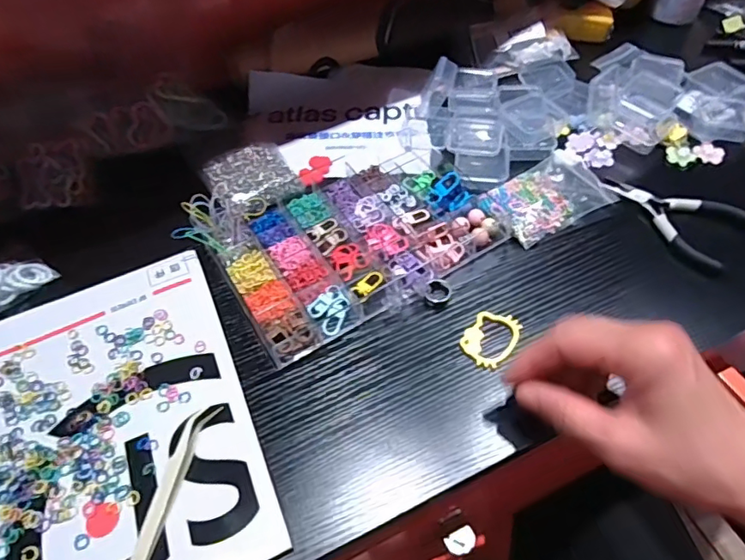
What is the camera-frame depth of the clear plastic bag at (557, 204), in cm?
43.4
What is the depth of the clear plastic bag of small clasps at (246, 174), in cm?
47.1
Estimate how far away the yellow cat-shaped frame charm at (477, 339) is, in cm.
36.7
